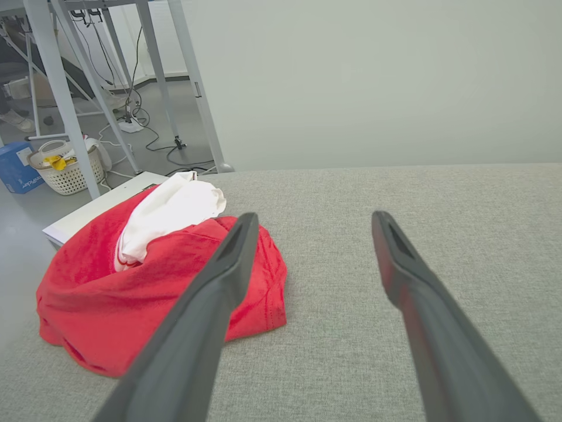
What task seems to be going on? Probably handling or sorting cloth items.
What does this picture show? Two gripper fingers reach over a grey textured surface where a red cloth item and a white cloth item lie bunched together on the left, with a pale panel behind and cables and a basket on the floor beyond.
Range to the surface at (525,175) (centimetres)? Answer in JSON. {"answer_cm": 36.1}
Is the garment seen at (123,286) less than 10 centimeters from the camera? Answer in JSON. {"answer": false}
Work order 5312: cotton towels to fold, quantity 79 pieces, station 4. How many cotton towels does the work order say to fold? The work order says to fold 79 pieces.
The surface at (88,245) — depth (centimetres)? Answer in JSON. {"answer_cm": 27.9}
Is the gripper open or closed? It is open.
